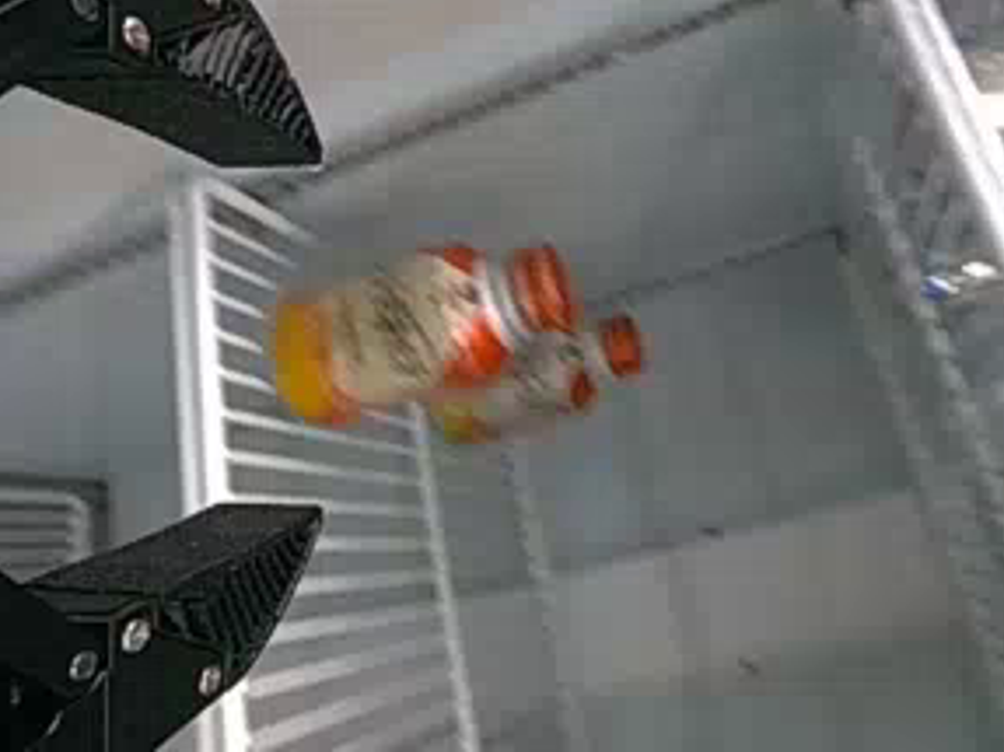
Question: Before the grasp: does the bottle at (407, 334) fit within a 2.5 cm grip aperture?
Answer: Nope.

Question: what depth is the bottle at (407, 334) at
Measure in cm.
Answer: 30.6

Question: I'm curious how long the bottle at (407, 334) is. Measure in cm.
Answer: 12.7

